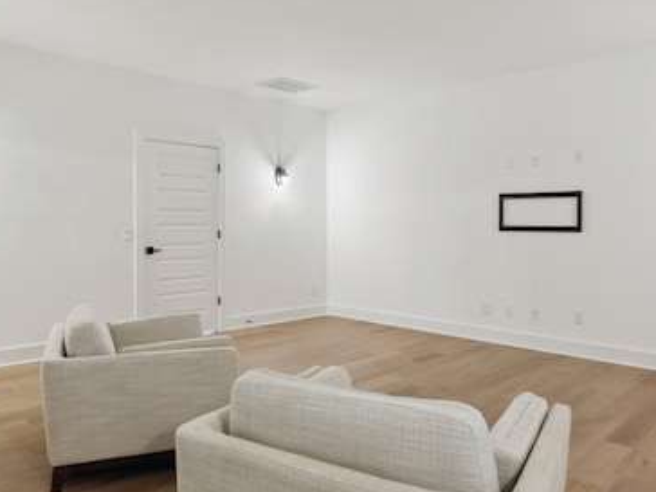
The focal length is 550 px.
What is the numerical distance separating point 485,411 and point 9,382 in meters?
3.53

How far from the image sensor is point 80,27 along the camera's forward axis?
165 inches

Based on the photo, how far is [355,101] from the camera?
6898mm

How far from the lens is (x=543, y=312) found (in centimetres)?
554

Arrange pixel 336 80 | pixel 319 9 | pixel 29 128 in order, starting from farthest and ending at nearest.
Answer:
1. pixel 336 80
2. pixel 29 128
3. pixel 319 9

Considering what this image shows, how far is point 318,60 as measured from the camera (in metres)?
5.11

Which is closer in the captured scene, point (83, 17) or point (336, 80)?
point (83, 17)

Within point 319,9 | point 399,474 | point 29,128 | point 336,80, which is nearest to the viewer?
point 399,474

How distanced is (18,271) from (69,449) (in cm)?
278

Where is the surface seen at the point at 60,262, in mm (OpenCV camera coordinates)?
(-2489, 147, 4940)

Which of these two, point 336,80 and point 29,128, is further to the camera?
point 336,80

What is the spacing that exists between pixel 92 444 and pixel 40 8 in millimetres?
3074

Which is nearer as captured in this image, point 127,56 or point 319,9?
point 319,9

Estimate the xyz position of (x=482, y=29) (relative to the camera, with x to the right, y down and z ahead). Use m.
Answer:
(1.21, -1.71, 4.36)

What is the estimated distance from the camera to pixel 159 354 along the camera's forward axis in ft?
8.63

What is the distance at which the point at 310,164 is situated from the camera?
7245mm

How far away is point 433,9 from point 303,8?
0.93m

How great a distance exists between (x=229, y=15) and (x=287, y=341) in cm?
325

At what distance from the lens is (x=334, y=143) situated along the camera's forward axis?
24.2 feet

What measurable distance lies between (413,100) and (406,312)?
8.32 ft

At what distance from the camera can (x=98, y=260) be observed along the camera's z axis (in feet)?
17.0

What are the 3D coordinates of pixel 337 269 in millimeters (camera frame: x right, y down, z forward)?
(117, 308, 7390)

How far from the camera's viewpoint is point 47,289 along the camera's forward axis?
4.87m
